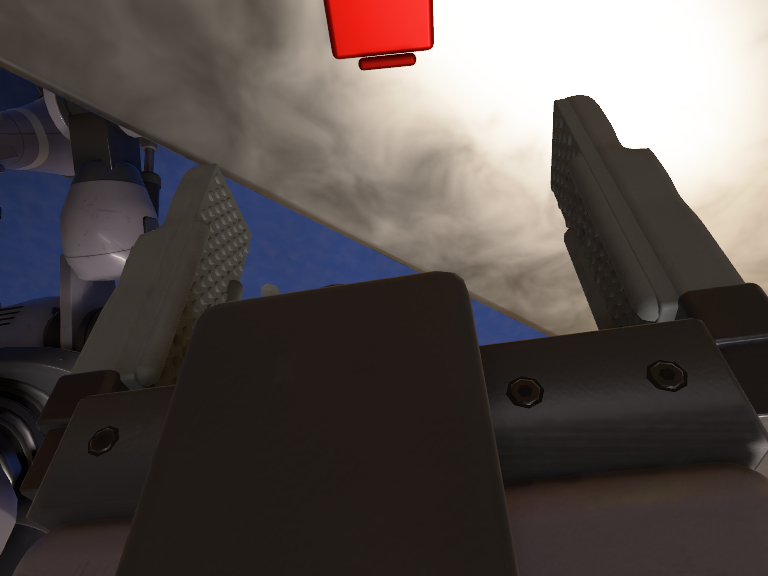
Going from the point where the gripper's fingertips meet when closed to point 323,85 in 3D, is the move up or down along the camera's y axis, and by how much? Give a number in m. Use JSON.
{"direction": "up", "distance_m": 0.094}

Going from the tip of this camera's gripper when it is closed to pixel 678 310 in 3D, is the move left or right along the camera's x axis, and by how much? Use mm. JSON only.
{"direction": "right", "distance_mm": 48}

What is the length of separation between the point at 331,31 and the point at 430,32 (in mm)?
56

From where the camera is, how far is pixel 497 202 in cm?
39.6

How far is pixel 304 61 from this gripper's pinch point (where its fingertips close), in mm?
201

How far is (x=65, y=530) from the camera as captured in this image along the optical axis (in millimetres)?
68

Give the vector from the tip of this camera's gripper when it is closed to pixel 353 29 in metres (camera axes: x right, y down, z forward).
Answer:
(-0.018, -0.111, 0.138)

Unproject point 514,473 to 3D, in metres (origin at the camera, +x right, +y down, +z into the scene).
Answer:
(0.016, 0.022, 0.062)

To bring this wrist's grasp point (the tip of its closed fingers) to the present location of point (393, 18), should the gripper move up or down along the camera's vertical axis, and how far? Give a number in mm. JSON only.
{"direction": "up", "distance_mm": 116}

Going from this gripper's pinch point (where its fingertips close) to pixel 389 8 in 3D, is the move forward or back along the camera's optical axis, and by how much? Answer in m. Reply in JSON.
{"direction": "forward", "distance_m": 0.130}

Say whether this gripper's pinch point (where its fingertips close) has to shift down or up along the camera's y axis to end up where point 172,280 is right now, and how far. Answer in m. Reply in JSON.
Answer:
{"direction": "down", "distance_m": 0.032}

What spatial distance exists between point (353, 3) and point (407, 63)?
1.70 inches

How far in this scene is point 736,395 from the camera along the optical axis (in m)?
0.063

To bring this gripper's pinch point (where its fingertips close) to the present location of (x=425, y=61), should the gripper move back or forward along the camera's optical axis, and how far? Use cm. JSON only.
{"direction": "forward", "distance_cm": 16.5}

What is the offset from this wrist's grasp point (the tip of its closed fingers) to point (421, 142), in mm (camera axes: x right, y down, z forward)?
(25, -66, 205)

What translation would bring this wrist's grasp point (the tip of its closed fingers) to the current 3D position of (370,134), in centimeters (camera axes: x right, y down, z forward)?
(-1.0, -7.1, 20.0)

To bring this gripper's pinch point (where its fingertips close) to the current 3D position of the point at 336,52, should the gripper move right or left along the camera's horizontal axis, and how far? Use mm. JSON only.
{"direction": "left", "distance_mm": 29}

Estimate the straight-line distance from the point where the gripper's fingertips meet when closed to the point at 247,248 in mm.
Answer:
49

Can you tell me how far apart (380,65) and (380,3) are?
0.032 m

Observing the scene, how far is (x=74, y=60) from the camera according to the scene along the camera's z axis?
0.317 meters
